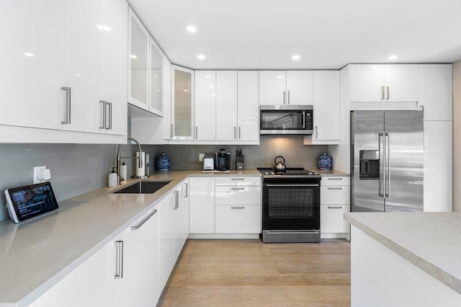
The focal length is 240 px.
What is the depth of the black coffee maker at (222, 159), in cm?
351.6
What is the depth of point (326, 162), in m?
3.636
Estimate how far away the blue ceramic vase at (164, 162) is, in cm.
350.4
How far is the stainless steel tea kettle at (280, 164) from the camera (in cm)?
337.6
